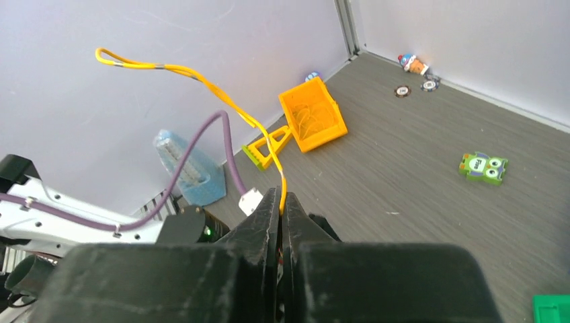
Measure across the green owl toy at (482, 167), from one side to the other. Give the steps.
True size ~ 5.1 cm
Opposite edges: (479, 180), (486, 154)
Size in pixels = sqrt((486 - 479)**2 + (180 - 154)**2) = 27 px
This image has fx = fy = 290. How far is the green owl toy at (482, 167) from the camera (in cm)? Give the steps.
Distance = focal length * true size / size in pixels = 290 * 5.1 / 27 = 54.8 cm
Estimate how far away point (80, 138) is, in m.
0.656
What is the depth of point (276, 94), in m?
0.885
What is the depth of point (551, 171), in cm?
49.8
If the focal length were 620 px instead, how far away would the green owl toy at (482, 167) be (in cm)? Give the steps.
Distance = focal length * true size / size in pixels = 620 * 5.1 / 27 = 117.1 cm
